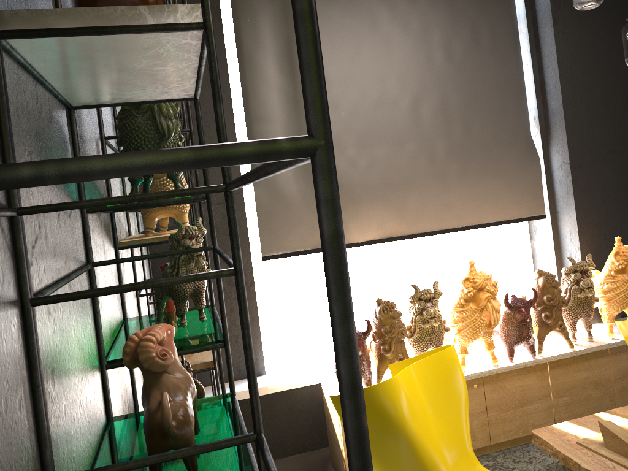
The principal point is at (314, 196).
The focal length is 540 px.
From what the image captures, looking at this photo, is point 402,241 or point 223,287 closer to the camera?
point 223,287

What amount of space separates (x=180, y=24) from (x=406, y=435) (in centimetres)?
202

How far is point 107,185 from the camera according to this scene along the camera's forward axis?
1626 mm

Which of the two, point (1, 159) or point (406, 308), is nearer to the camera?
point (1, 159)

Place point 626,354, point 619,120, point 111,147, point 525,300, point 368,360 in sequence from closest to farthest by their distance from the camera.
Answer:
point 111,147
point 368,360
point 525,300
point 626,354
point 619,120

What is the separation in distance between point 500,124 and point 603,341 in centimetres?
163

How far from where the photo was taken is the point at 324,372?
3.46 metres

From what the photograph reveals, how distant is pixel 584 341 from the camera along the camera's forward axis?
352 cm

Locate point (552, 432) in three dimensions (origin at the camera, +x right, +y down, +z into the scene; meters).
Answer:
(1.25, 1.24, 2.84)

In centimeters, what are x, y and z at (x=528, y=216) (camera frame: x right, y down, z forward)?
(161, 15, 406)

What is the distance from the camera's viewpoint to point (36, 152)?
0.83 metres

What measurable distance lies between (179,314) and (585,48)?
12.2 ft

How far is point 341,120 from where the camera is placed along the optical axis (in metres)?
3.71

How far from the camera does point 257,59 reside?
11.8ft

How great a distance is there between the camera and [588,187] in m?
3.94

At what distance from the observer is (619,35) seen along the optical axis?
4040 millimetres

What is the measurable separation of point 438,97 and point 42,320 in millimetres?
3526

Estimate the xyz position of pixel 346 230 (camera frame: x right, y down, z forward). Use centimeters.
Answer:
(22, 24, 371)

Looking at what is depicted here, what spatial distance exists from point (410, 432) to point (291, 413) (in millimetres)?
1522

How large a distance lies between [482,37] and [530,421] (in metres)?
2.64

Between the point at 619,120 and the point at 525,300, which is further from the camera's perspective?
the point at 619,120

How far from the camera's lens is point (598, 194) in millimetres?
3958

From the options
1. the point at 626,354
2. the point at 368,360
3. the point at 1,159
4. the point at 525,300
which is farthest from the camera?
the point at 626,354
